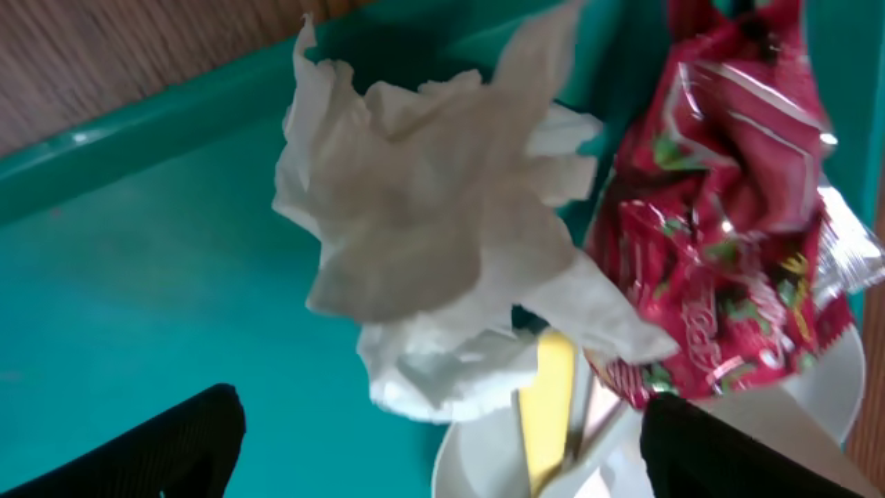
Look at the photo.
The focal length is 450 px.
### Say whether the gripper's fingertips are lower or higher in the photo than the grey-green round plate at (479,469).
higher

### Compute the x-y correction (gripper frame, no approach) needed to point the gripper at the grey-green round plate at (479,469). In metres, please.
0.016 m right, 0.100 m down

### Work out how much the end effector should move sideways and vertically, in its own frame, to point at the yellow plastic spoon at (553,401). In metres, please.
0.043 m right, 0.057 m down

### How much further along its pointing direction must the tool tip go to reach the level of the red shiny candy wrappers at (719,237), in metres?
0.041 m

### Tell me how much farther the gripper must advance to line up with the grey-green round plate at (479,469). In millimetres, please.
63 mm

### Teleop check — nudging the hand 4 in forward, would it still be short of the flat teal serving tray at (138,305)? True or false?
false

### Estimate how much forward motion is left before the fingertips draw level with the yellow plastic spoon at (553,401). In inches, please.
2.4 in

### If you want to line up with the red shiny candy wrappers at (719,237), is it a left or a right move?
right

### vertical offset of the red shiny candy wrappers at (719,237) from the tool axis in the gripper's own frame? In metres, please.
0.021 m up

